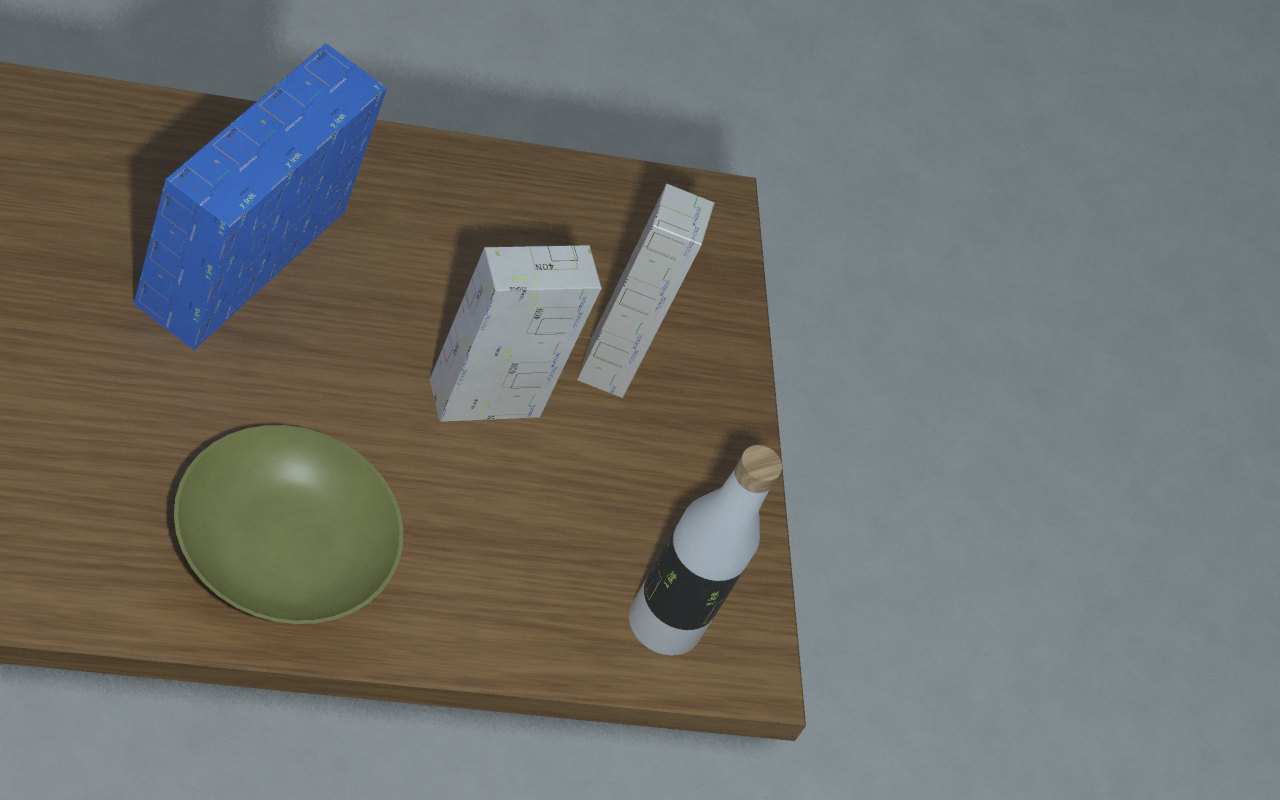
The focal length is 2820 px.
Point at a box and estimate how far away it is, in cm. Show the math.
Location: (257, 195)
Edges: (135, 305), (378, 82)
Span in the image = sqrt((378 - 135)^2 + (305 - 82)^2) = 330 px
Physical span ≈ 25.7 cm
Distance = focal length * physical span / span in the image = 2820 * 25.7 / 330 = 219.6 cm
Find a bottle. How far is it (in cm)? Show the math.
Location: (704, 557)
Edges: (676, 527), (743, 569)
Span in the image = sqrt((743 - 676)^2 + (569 - 527)^2) = 79 px
Physical span ≈ 5.8 cm
Distance = focal length * physical span / span in the image = 2820 * 5.8 / 79 = 207.0 cm
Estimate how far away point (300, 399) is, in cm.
220.0
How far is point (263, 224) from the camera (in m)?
2.14
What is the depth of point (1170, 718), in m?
3.21
